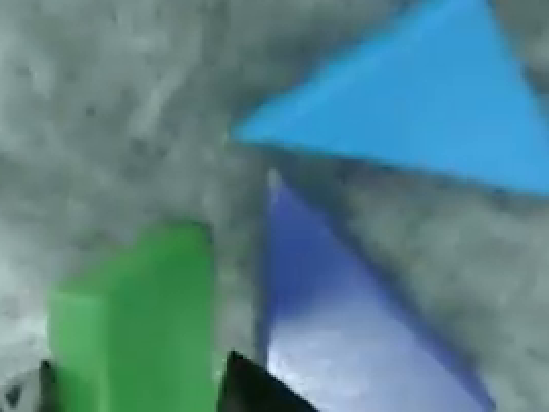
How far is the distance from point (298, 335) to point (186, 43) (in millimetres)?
47

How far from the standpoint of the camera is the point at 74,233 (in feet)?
0.452

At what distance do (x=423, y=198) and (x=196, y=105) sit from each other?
3.6 cm

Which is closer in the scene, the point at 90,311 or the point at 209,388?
the point at 90,311

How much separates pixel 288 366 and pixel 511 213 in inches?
1.55

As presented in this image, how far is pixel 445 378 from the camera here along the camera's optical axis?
145mm

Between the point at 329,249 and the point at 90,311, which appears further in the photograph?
the point at 329,249

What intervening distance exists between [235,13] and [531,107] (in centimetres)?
4.1

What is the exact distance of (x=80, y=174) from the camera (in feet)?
0.444

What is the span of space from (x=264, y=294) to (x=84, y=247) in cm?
2.8

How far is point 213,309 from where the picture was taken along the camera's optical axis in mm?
141

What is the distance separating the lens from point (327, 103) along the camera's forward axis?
0.127 m

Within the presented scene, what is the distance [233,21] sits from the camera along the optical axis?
0.429 feet

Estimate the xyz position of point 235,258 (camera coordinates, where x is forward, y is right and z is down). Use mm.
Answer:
(140, -6, 8)

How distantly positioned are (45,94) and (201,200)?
0.027m

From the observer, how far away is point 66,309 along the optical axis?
0.114m

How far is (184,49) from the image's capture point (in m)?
0.131

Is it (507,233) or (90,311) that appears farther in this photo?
(507,233)

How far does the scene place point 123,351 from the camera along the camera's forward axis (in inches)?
4.63

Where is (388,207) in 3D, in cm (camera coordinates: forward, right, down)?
(13.9, 1.6, 0.0)

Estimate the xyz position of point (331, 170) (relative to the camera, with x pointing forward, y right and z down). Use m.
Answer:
(0.137, 0.008, -0.005)
